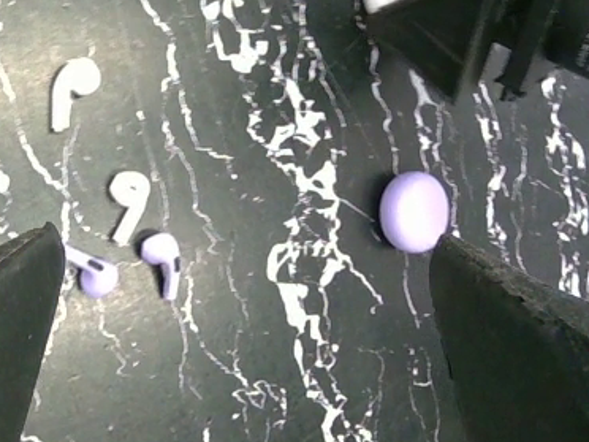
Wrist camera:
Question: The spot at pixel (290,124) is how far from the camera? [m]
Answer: Estimated at 0.335 meters.

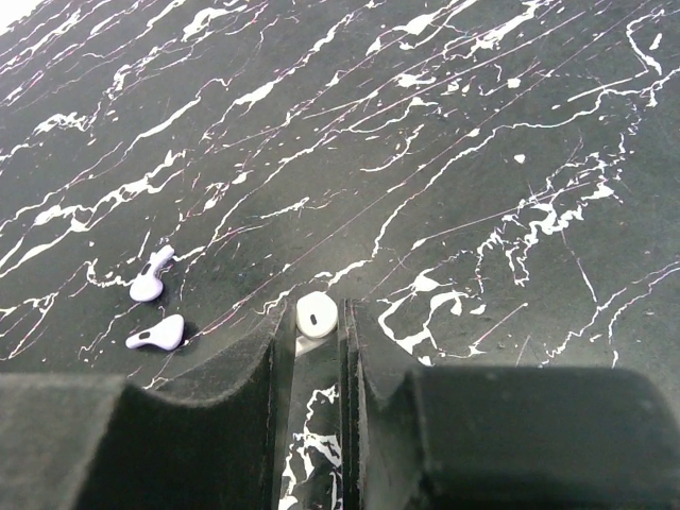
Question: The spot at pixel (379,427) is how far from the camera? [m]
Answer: Estimated at 0.049 meters.

